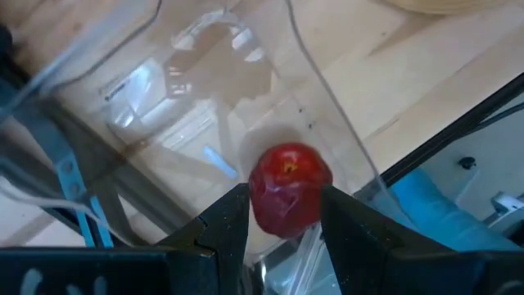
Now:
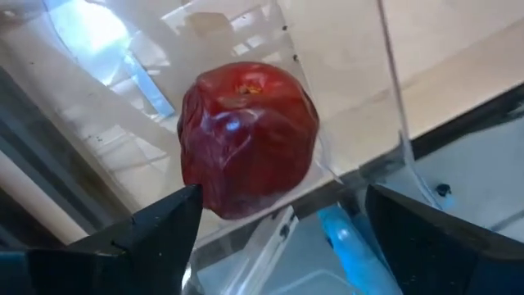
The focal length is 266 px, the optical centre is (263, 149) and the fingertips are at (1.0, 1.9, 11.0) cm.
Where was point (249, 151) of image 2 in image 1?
[296, 206]
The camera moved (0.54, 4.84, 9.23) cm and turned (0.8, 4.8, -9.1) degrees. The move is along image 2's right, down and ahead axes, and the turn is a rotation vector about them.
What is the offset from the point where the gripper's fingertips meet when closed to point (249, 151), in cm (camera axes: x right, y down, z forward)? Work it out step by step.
In image 1: (296, 206)
Lens distortion: small
Without the rotation = (296, 206) rotated by (-0.8, -4.8, 9.1) degrees = (264, 212)
Shift in y = 212 - 151 = 61 px
Pixels from centre = 212 - 149 = 63 px
Depth = (focal length * move down - pixels from centre * move ahead) / shift = (266 * 4.84 - 63 * 9.23) / 61 = (1287.44 - 581.49) / 61 = 705.95 / 61 = 11.6 cm
Right of the camera = (x - centre x) * depth / focal length = (249 - 263) * 11.6 / 266 = -0.6 cm
Down from the camera = (y - centre y) * depth / focal length = (151 - 149) * 11.6 / 266 = 0.1 cm
Offset = (right, down, depth) - fingertips = (-0.6, 0.1, 11.6) - (1.0, 1.9, 11.0) = (-1.6, -1.8, 0.6) cm
Is that point where the fingertips would close? maybe
